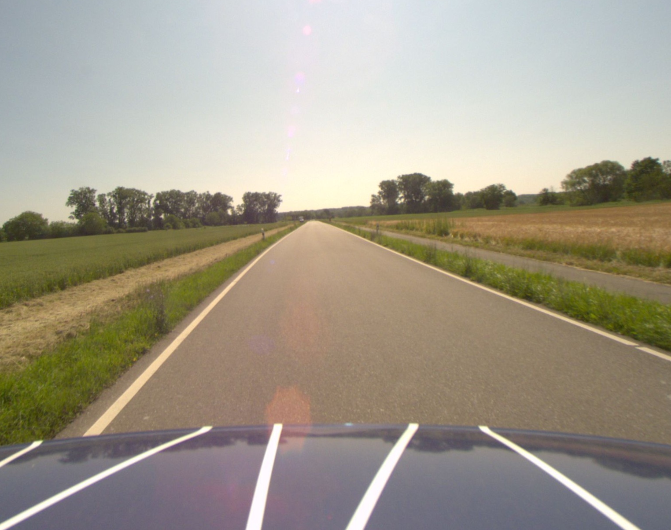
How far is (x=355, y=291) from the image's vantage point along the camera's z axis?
9.14 metres

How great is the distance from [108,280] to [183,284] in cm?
836

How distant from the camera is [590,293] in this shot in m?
8.86

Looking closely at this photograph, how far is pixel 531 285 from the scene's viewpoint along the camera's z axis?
8.75 metres

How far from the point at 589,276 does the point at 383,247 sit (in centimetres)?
954

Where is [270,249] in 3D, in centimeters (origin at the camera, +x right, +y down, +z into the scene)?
(-349, -81, 2062)

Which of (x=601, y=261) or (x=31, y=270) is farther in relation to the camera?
(x=31, y=270)

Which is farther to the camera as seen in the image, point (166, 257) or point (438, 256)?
point (166, 257)

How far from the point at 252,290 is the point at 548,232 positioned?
16.7 meters

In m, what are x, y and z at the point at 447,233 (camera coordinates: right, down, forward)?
(6.84, -2.08, 26.71)

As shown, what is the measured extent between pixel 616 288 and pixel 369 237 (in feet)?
55.5

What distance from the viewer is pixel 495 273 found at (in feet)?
33.3

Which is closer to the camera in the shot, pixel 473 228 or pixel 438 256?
pixel 438 256

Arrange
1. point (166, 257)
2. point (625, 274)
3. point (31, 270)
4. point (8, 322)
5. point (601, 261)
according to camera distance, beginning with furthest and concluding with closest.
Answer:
point (166, 257) > point (31, 270) > point (601, 261) > point (625, 274) > point (8, 322)

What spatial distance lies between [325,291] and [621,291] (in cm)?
651

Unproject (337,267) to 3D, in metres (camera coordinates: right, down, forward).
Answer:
(-0.02, 0.06, 13.13)

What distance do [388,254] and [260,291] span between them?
29.6 feet

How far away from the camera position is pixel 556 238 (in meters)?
18.1

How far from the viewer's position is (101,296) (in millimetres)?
12391

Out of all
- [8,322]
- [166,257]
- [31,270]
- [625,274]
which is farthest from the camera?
[166,257]

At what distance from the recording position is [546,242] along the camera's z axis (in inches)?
661

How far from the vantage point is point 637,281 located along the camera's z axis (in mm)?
10814

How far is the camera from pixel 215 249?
31.3 meters
